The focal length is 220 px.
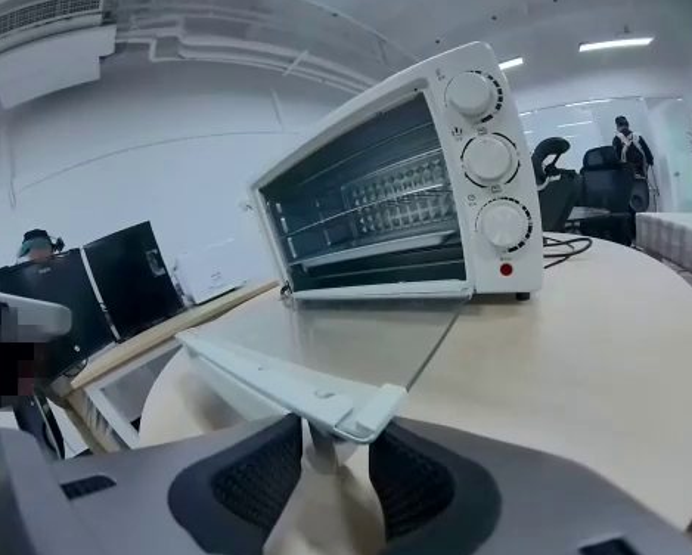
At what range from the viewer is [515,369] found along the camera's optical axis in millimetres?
165

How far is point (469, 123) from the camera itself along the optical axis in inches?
6.73

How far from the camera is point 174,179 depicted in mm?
1688

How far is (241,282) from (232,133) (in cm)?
192.2

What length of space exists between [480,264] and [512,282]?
37 millimetres

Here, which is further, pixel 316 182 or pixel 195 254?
pixel 195 254

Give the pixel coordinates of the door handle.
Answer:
(298, 384)

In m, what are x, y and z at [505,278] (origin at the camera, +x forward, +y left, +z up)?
(0.198, -0.158, 0.002)

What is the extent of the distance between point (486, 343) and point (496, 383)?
6.2 cm

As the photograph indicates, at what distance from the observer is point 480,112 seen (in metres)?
0.16

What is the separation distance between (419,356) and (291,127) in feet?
10.47

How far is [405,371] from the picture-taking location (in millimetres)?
210

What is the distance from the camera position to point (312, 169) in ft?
1.17

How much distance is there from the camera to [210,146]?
1916 millimetres

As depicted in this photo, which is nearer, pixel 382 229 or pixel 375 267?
pixel 375 267

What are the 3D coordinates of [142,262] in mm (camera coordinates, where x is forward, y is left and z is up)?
(908, 1036, 106)

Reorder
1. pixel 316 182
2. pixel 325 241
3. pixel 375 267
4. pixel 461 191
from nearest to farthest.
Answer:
pixel 461 191 → pixel 375 267 → pixel 316 182 → pixel 325 241

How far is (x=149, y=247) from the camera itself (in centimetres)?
93.5
